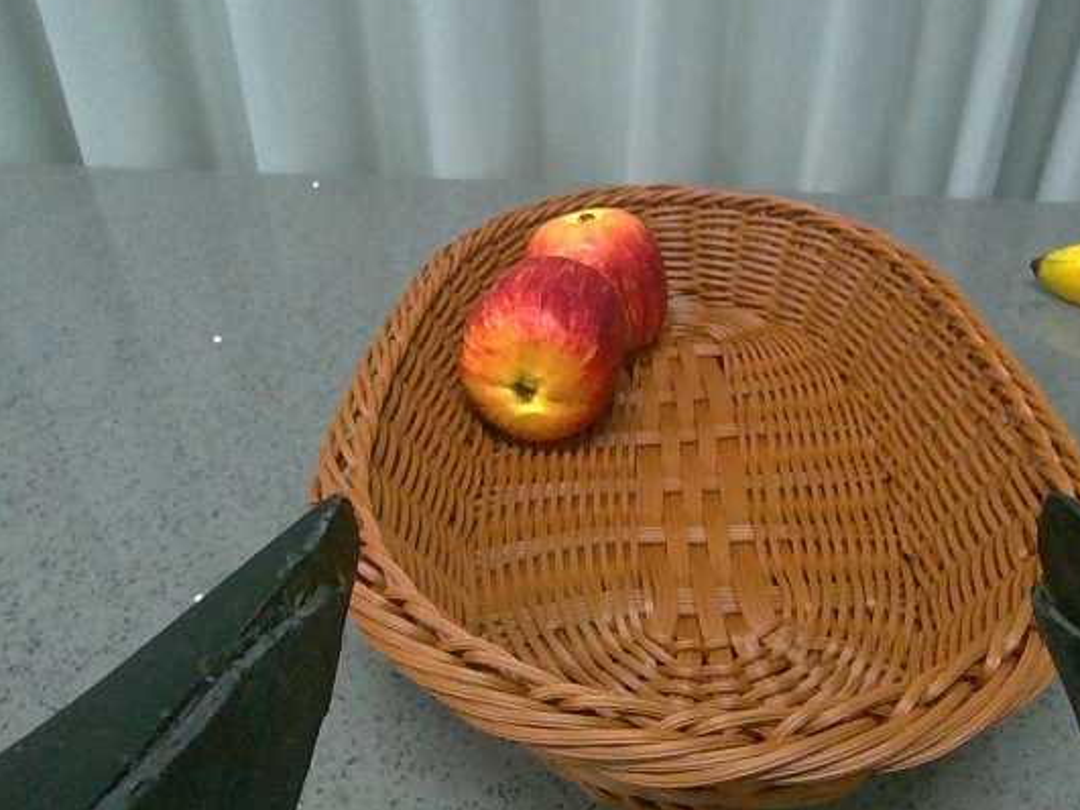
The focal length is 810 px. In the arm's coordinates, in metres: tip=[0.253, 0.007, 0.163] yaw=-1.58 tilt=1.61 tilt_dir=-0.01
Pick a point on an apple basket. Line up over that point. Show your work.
Apple basket: pixel (745, 595)
Going straight down, the gripper lands: below the image
Offset right in the image ≈ 0.038 m
Offset up in the image ≈ 0.118 m
Image right, in the arm's axes = (cos(yaw), sin(yaw)) = (cos(-1.58), sin(-1.58)) = (-0.009, -1.000)
Image up, in the arm's axes = (-sin(yaw), cos(yaw)) = (1.000, -0.009)
Move = offset right × image right + offset up × image up = 0.038 × (-0.009, -1.000) + 0.118 × (1.000, -0.009) = (0.118, -0.039) m
New position = tip + move = (0.253, 0.007) + (0.118, -0.039) = (0.371, -0.032) m
Length of the move = √(0.118² + (-0.039)²) = 0.124 m
Lined up to begin with (within 0.02 m)? 0.124 ≥ 0.02, so no
